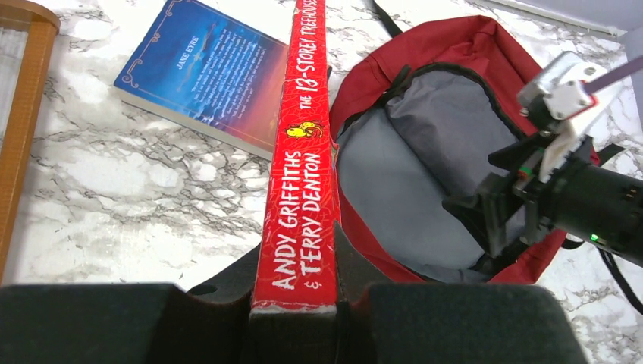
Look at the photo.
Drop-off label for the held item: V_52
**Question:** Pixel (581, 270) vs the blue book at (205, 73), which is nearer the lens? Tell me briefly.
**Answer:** The blue book at (205, 73) is closest.

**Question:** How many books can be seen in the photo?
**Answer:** There are two books in the photo.

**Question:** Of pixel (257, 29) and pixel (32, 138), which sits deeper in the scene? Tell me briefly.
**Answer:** Pixel (257, 29) sits farther back.

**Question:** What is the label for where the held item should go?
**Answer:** It is V_52.

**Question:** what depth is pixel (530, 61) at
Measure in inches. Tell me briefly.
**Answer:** Looks like 19.0 inches.

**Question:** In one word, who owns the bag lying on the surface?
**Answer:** Unknown

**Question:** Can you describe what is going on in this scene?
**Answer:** A gripper is holding a book with a red spine above a white surface with grey marbling. A blue book lies on the surface beside an open red and grey bag. Another robotic-looking device with a white and black body reaches in from the right.

